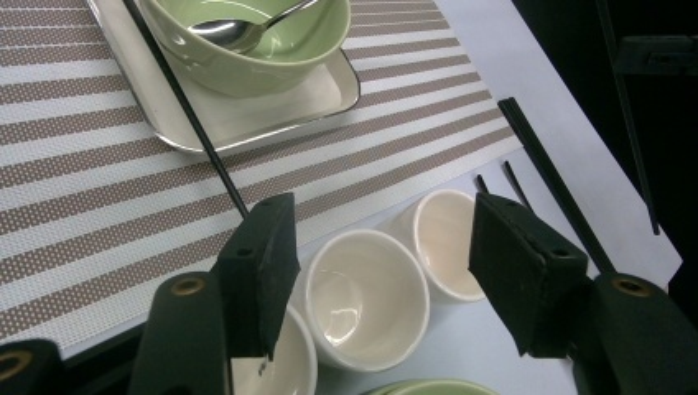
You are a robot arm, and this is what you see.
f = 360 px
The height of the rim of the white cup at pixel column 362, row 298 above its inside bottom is 6.2 cm.
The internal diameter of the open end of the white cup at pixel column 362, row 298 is 5.7 cm.
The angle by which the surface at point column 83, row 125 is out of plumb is 88 degrees.
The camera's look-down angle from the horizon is 57 degrees.
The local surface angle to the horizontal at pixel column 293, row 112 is 1 degree.
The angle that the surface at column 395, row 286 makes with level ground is 89 degrees.
